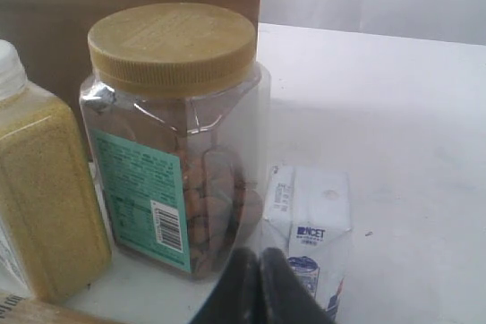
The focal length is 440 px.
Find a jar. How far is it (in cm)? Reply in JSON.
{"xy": [174, 99], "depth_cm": 23.9}
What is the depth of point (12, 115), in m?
0.226
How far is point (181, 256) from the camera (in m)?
0.298
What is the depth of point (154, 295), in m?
0.302
